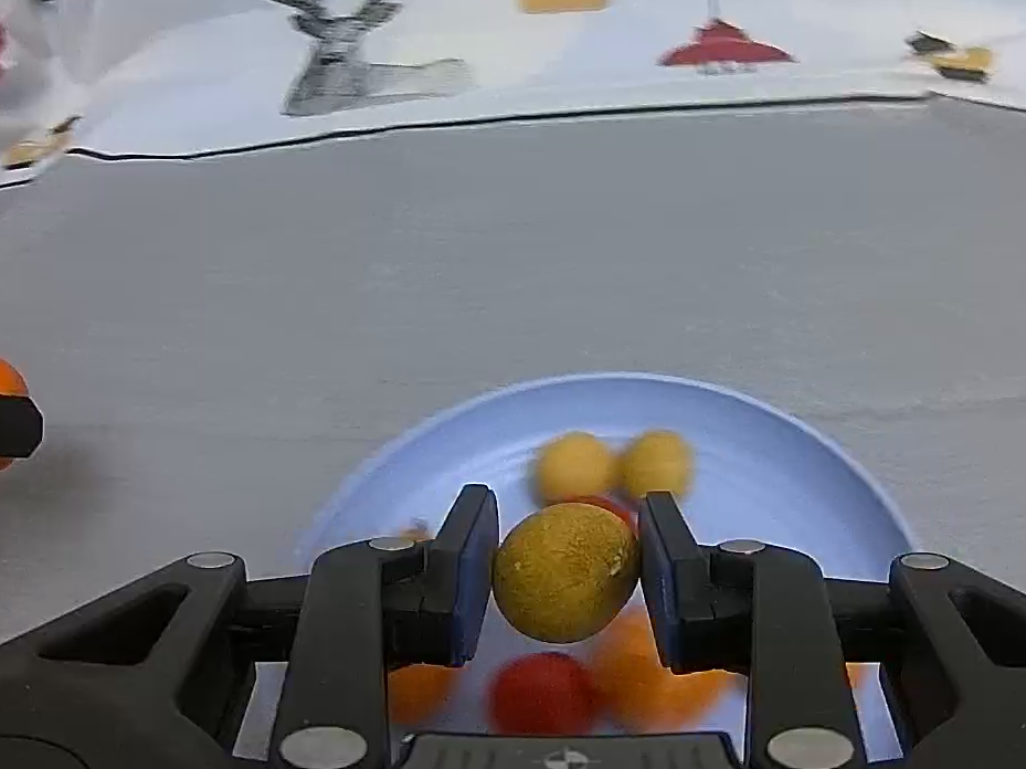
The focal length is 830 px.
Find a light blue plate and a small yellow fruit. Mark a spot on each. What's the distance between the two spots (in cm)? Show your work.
Light blue plate: at (770, 480), depth ≈ 27.1 cm
Small yellow fruit: at (573, 464), depth ≈ 27.2 cm
Difference in the image plane ≈ 6.7 cm
Depth difference = 27.2 - 27.1 = 0.1 cm
Distance = sqrt(difference in the image plane^2 + depth difference^2) = sqrt(6.7^2 + 0.1^2) = 6.7 cm
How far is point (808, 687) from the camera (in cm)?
6.7
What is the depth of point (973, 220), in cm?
36.8
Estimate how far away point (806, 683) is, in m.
0.07
